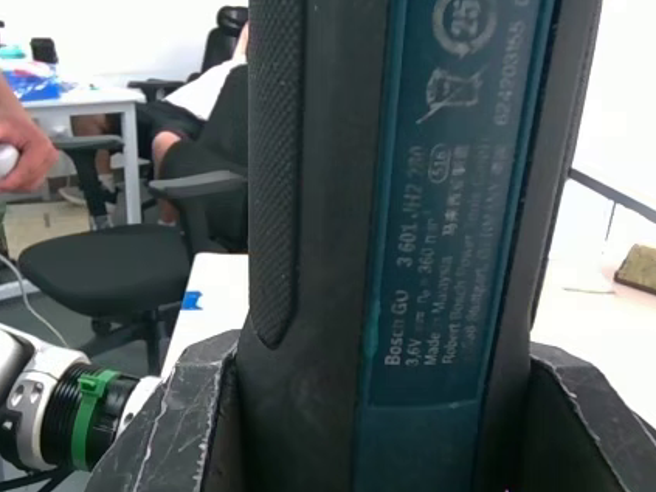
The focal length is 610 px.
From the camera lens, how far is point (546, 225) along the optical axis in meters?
0.06

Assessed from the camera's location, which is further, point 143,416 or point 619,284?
point 619,284

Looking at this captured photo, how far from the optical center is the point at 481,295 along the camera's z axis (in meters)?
0.06

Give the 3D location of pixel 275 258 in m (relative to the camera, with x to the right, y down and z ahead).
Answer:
(-0.006, 0.001, 0.065)

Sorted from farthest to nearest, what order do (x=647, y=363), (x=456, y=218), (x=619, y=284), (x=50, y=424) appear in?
(x=619, y=284) > (x=647, y=363) > (x=50, y=424) > (x=456, y=218)

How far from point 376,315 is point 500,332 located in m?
0.01

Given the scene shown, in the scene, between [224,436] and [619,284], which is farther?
[619,284]

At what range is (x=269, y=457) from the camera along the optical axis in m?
0.07

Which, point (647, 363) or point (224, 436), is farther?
point (647, 363)

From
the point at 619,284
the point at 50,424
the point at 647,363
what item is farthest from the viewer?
the point at 619,284

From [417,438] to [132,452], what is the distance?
31mm

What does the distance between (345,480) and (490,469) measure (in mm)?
19

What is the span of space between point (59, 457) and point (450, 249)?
0.32m

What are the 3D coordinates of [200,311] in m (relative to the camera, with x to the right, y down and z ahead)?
(-0.120, 0.063, 0.577)

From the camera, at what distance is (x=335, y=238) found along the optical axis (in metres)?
0.06

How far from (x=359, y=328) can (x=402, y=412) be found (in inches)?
0.45

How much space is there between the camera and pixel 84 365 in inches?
13.24

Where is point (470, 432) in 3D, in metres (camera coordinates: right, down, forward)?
(0.017, 0.022, 0.069)

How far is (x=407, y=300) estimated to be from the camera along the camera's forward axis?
62 millimetres

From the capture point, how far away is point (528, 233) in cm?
6.3

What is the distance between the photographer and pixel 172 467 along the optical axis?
59mm

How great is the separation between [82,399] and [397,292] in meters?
0.30

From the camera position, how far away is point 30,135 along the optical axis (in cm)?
69.3
